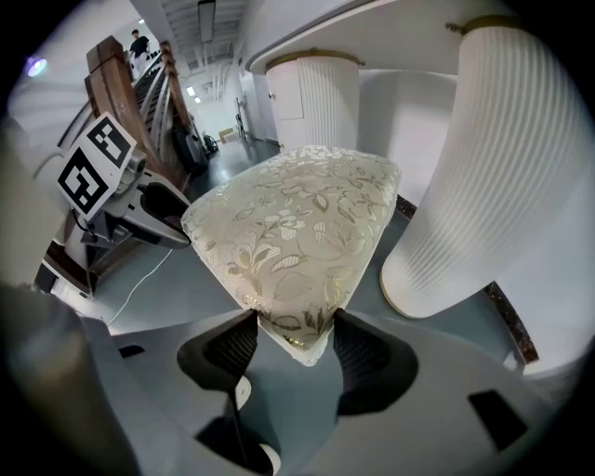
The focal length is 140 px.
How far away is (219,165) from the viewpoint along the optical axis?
1737mm

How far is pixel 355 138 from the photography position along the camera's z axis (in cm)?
54.3

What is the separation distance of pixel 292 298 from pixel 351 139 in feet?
2.303

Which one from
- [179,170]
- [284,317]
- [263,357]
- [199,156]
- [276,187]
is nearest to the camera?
[284,317]

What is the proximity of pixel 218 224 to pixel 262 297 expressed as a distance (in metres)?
0.085

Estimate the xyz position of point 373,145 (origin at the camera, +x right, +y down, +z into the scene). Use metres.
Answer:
(0.447, -0.563, 0.682)

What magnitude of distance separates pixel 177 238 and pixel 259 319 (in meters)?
0.154

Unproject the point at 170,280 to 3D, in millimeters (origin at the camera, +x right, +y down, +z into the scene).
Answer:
(-630, 198, 544)

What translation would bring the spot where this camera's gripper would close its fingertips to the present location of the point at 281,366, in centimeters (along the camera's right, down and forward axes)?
(-4.2, 32.3, 22.7)

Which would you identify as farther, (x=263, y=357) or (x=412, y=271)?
(x=263, y=357)

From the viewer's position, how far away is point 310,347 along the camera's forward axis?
7.7 centimetres

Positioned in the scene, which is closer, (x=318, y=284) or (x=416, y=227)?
(x=318, y=284)

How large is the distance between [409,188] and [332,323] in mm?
851

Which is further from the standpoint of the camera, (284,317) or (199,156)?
(199,156)

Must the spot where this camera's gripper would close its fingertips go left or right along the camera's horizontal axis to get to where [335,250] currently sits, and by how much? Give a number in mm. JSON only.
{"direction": "right", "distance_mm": 34}

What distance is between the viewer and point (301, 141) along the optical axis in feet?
1.672

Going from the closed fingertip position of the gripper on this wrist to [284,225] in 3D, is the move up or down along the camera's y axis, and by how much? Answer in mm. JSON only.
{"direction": "up", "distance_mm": 65}

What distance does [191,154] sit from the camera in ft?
4.471

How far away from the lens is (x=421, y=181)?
21.10 inches

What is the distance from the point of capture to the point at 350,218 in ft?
0.370

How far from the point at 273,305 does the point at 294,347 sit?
31 mm

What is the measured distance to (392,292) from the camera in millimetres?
400

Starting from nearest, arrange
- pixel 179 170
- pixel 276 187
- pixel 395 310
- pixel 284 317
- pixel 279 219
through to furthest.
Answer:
pixel 284 317 → pixel 279 219 → pixel 276 187 → pixel 395 310 → pixel 179 170

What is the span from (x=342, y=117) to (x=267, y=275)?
2.086 ft

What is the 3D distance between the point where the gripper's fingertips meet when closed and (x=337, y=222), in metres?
0.079

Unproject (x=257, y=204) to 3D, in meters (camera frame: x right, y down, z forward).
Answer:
(-0.039, -0.034, 0.132)

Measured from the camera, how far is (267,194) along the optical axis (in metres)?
0.138
